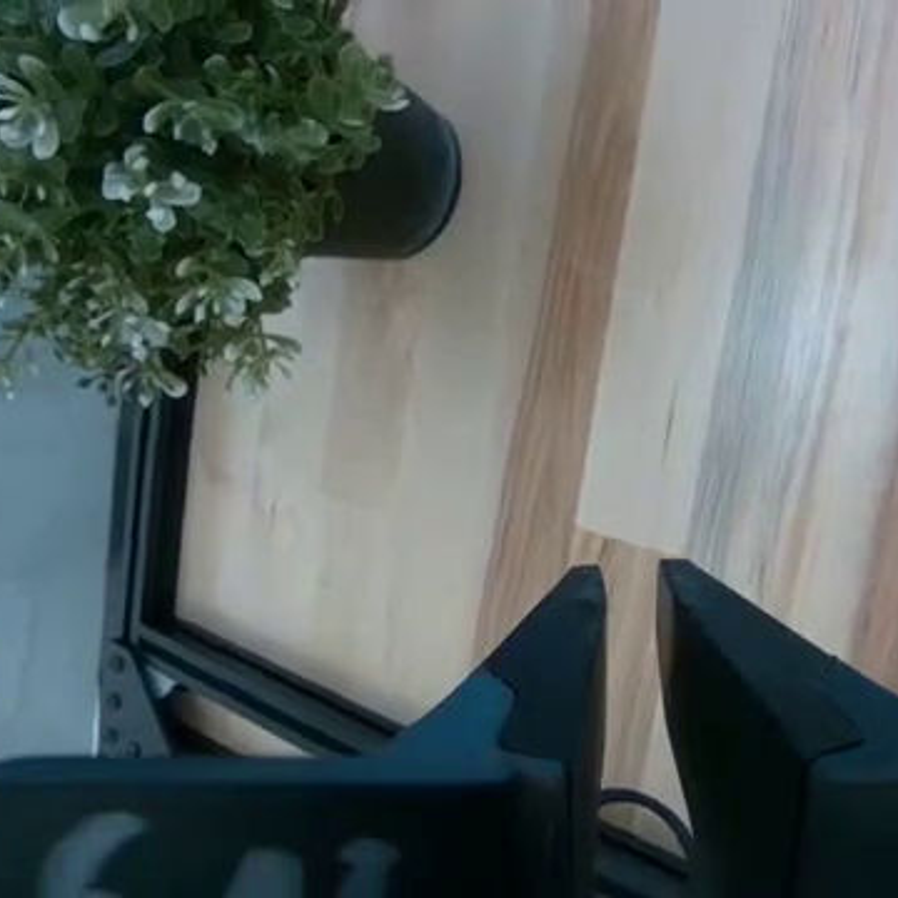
* **side offset from the gripper to the plant located at (78, 153):** left 11.1 cm
* **fingers to the plant located at (78, 153) forward along the gripper's pointing direction:** 8.6 cm
* **Image vertical correction to aim the gripper at the plant located at (78, 153):** up
